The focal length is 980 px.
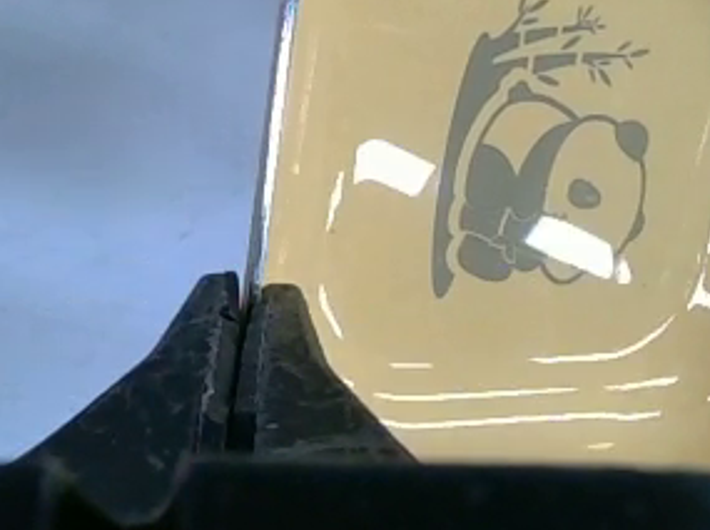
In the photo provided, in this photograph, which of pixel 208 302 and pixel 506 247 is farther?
pixel 506 247

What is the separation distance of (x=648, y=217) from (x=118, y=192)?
191 mm

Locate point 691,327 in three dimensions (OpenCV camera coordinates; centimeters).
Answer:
(7.3, 1.3, 21.9)

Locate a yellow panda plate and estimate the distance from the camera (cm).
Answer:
[646,85], 19.8 cm

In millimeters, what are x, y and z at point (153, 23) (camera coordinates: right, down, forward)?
(-71, -85, 337)

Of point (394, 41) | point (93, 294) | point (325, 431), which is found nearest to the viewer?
point (325, 431)

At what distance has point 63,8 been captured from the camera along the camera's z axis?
1.047 feet

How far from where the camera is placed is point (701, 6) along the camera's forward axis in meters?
0.196

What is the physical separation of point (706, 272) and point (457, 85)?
0.241ft

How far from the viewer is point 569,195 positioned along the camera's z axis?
20.0 centimetres

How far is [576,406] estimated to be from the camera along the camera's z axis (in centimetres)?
21.5

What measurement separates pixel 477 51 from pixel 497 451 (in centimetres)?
8.6

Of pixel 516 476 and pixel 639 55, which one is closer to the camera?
pixel 516 476

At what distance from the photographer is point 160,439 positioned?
8.6 cm

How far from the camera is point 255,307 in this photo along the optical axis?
13.0cm

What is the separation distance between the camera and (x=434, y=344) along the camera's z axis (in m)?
0.201

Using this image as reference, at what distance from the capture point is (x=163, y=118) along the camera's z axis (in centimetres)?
34.1
